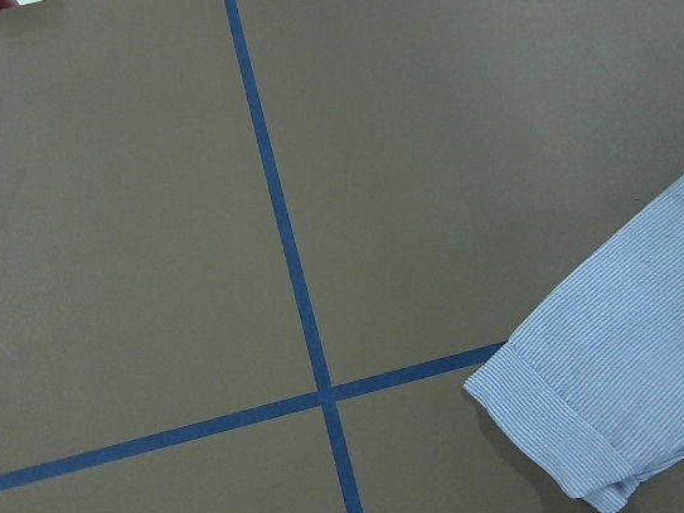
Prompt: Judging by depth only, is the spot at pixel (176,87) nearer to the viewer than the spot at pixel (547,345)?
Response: no

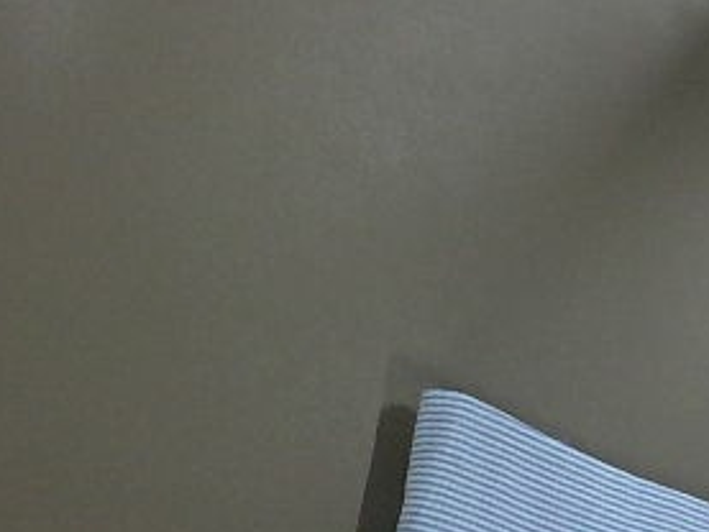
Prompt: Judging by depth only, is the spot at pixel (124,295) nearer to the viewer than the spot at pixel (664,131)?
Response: yes

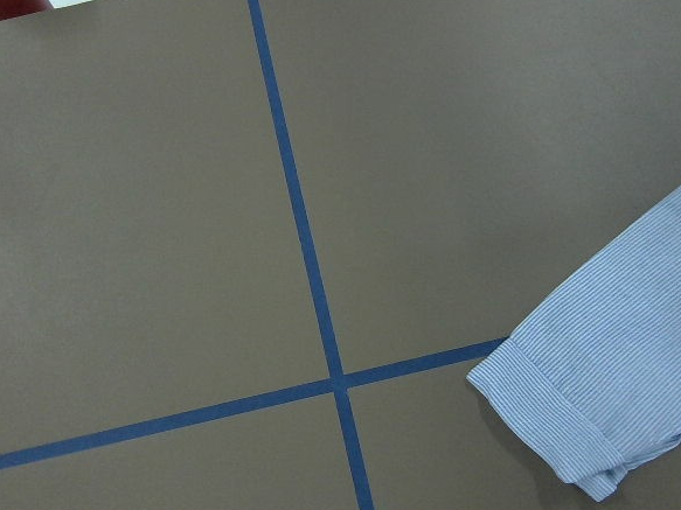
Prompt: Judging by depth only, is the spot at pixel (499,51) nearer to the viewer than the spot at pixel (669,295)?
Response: no

